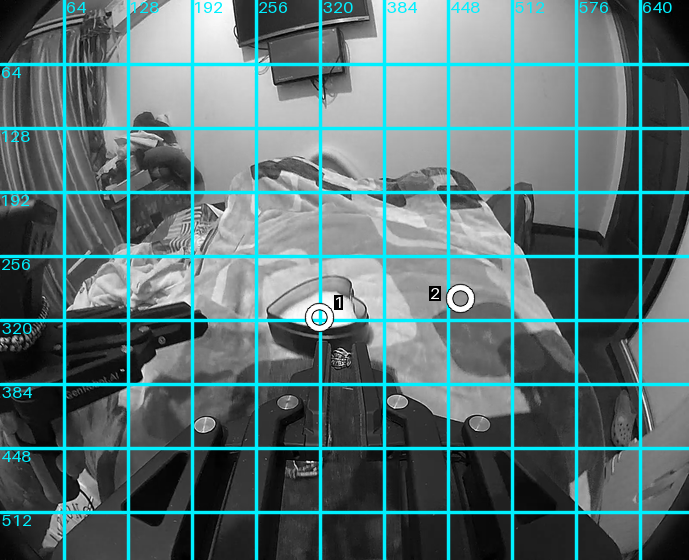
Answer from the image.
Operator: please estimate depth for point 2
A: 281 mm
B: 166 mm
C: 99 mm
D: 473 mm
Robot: A: 281 mm
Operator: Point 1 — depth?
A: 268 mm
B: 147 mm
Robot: A: 268 mm
